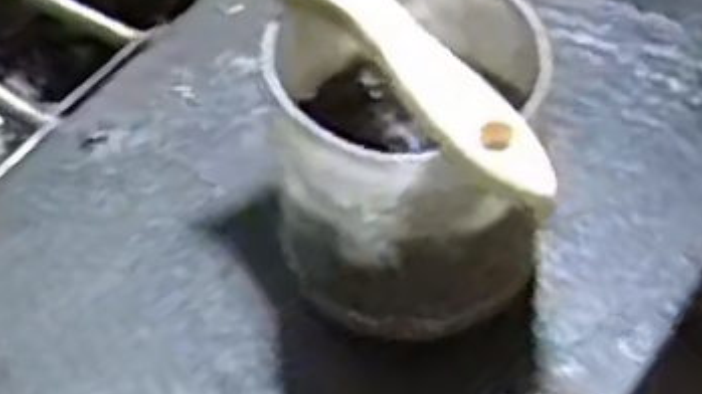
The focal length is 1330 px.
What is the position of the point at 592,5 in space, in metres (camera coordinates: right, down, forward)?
(0.102, -0.081, 0.560)

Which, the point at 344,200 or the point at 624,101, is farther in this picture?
the point at 624,101

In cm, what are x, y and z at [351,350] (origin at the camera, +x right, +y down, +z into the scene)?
(0.0, 5.1, 44.1)

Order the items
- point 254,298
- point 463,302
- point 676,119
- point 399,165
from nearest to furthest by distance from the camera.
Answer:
point 399,165
point 463,302
point 254,298
point 676,119

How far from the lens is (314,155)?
393 millimetres

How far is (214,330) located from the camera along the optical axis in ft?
1.50

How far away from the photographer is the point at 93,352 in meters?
0.46

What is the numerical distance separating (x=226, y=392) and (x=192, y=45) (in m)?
0.17

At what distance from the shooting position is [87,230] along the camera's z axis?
49.7 centimetres

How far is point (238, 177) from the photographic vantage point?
1.645ft

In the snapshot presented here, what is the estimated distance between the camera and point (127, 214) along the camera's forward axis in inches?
19.70

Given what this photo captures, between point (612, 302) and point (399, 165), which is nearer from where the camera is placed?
point (399, 165)

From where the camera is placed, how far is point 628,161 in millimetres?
494

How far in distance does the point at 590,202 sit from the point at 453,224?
100 mm

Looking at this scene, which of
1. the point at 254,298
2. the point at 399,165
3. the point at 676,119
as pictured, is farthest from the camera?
the point at 676,119

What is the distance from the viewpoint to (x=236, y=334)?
1.492 ft

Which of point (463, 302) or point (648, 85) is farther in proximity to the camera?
point (648, 85)

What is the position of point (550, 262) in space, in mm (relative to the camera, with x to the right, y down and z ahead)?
(70, 23, 466)

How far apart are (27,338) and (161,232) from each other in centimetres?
6.4

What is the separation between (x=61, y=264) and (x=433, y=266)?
15.2 centimetres

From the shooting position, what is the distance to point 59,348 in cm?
45.7

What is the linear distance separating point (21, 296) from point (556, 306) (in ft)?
0.62

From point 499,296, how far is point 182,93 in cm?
17.1
